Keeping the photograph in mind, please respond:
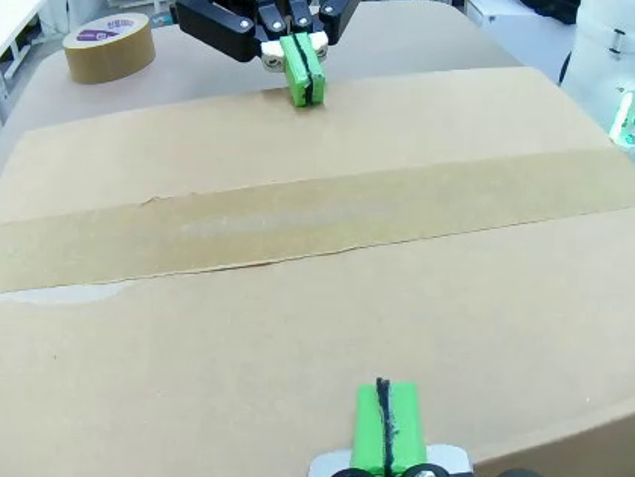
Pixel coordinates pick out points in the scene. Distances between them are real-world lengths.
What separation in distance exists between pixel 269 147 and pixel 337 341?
126 mm

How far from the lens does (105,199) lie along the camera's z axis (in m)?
0.253

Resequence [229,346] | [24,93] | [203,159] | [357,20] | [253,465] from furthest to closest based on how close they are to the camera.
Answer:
[357,20] > [24,93] > [203,159] > [229,346] > [253,465]

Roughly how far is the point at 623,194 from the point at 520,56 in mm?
1920

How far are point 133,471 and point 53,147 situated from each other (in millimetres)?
215

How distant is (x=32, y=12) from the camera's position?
0.960 metres

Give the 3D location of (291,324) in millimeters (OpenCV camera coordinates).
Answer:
(-10, 31, 193)

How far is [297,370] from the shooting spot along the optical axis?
0.587 feet

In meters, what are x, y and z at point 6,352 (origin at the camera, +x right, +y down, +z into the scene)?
(-0.121, 0.043, 0.186)

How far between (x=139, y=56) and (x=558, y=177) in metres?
0.522

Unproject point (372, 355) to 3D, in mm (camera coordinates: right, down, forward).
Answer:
(19, 39, 182)

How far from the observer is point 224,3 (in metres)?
0.323

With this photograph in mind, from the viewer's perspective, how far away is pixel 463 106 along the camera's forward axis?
0.305 meters

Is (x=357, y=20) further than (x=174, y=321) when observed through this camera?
Yes

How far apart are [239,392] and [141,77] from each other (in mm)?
526

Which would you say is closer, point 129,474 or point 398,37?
point 129,474

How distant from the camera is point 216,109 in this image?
0.312 m

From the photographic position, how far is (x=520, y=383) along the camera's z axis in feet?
0.557

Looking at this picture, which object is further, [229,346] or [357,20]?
[357,20]

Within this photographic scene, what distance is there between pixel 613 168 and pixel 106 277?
0.250 metres

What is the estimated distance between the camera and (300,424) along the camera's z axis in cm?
16.2

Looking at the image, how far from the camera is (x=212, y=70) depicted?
0.602 m

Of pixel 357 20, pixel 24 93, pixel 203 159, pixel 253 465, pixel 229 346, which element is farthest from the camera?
pixel 357 20
